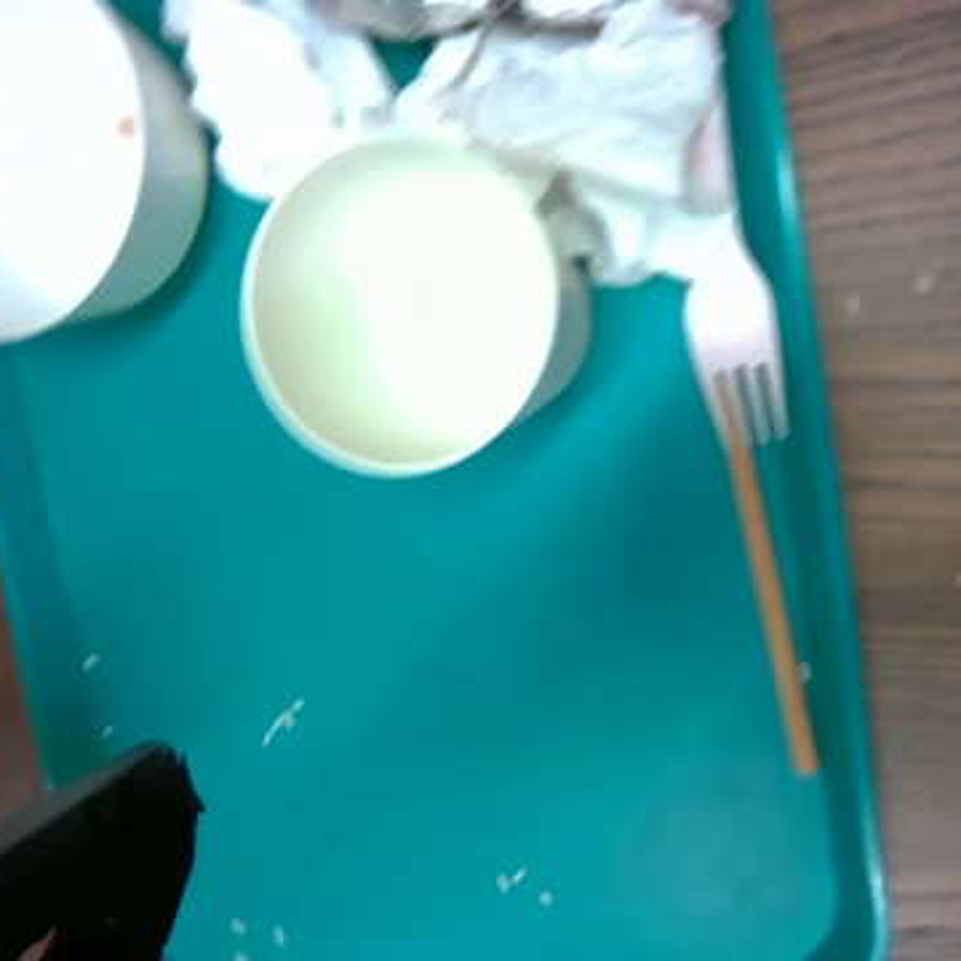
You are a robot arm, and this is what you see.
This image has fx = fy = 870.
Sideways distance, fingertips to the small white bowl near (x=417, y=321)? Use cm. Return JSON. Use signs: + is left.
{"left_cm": 4.6}
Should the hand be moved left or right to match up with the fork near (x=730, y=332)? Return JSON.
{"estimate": "right"}
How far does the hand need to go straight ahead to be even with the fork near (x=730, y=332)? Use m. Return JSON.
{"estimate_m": 0.174}
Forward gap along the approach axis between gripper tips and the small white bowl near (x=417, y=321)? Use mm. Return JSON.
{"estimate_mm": 142}
